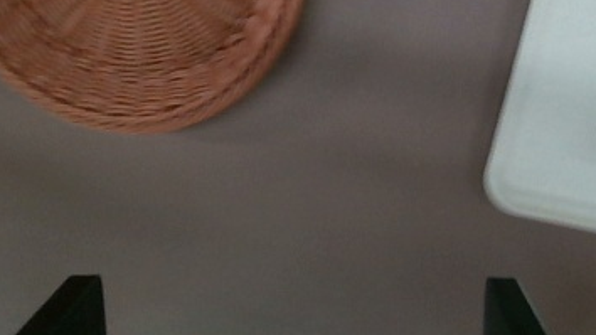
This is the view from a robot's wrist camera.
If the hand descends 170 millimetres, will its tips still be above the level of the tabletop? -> yes
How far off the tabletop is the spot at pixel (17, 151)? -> 0 millimetres
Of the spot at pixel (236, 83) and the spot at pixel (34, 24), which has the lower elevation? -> the spot at pixel (34, 24)
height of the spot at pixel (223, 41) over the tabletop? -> 16 millimetres
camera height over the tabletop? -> 522 millimetres
